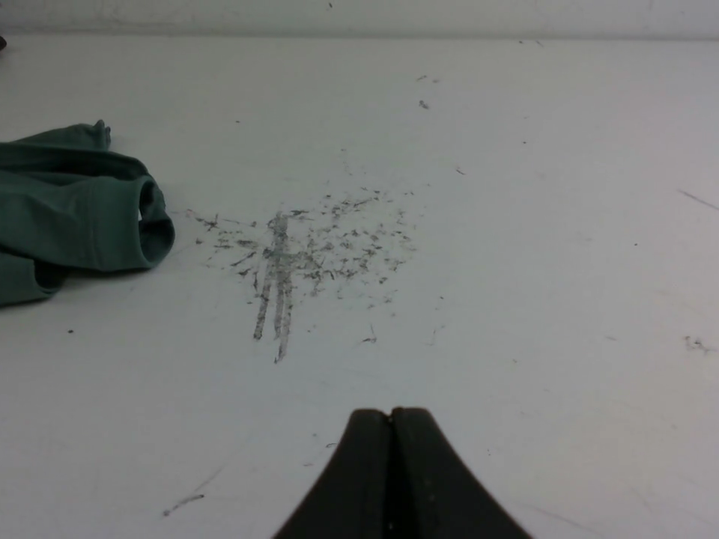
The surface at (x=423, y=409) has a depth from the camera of 307 mm.
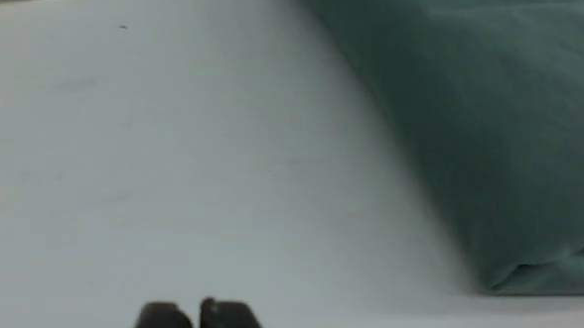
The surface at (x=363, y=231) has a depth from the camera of 319 mm.
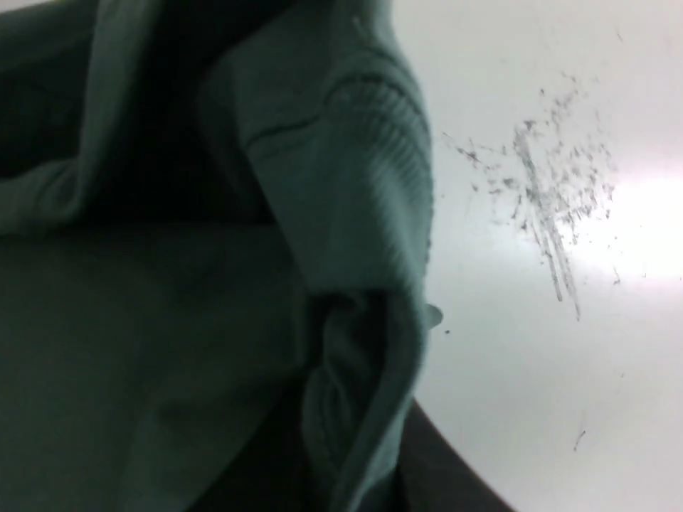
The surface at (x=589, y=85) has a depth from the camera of 500 mm.
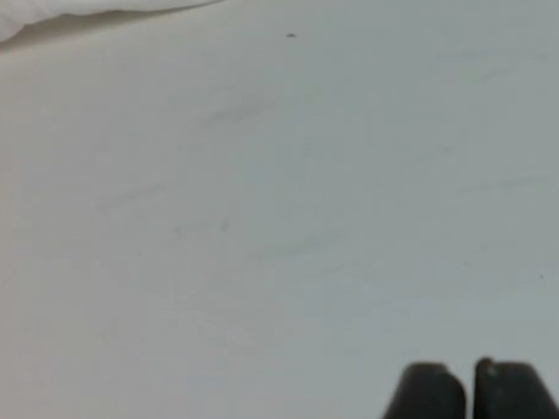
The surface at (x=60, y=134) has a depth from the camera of 388 mm.
